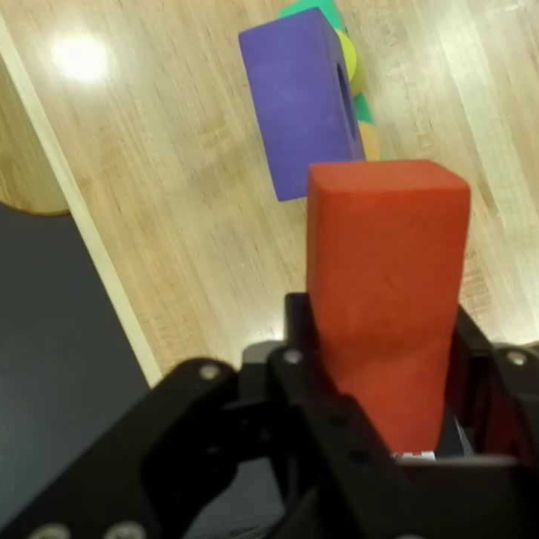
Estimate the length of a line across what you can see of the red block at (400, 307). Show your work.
Real size ≈ 3.7 cm
Edges: (310, 306), (456, 308)
Apparent size = √((456 - 310)² + (308 - 306)²) = 146 px
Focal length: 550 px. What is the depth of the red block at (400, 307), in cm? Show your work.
Distance from the camera = focal length × real size / apparent size = 550 × 3.7 / 146 = 13.9 cm
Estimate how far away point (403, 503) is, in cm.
7.4
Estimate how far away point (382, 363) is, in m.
0.14
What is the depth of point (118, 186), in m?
0.52
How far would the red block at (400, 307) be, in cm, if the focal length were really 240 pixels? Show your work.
Distance from the camera = focal length × real size / apparent size = 240 × 3.7 / 146 = 6.1 cm
